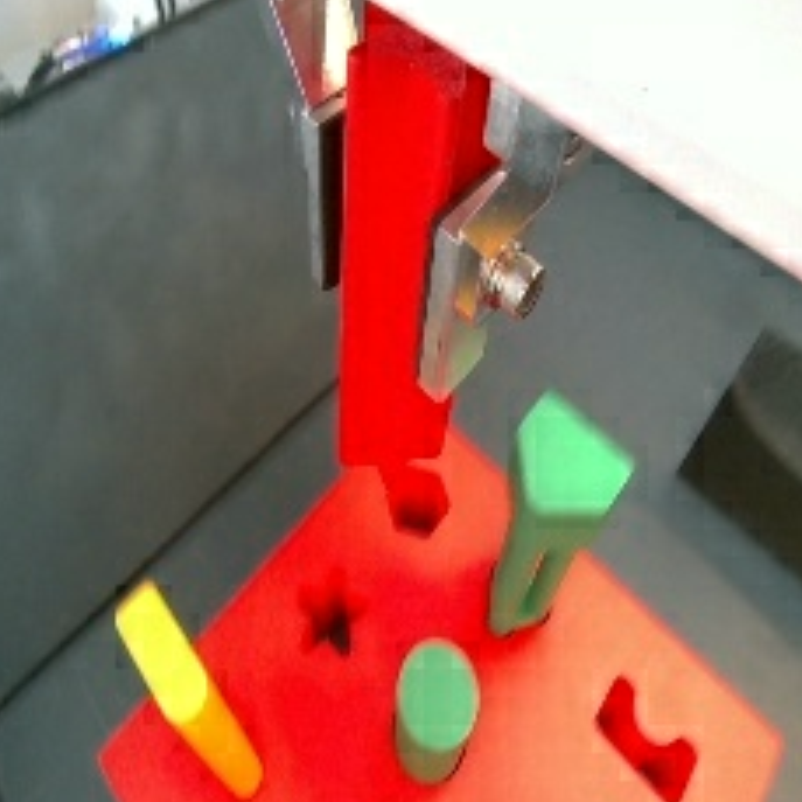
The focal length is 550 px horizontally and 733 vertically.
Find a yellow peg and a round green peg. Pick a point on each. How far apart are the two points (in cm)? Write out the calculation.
Yellow peg: pixel (180, 684), depth ≈ 17.5 cm
Round green peg: pixel (439, 691), depth ≈ 22.1 cm
Gap across the image ≈ 9.2 cm
Depth gap = 22.1 - 17.5 = 4.6 cm
Total distance = √(gap across the image² + depth gap²) = √(9.2² + 4.6²) = 10.3 cm
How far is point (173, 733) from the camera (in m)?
0.265
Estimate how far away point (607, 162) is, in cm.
54.4
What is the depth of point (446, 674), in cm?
22.4
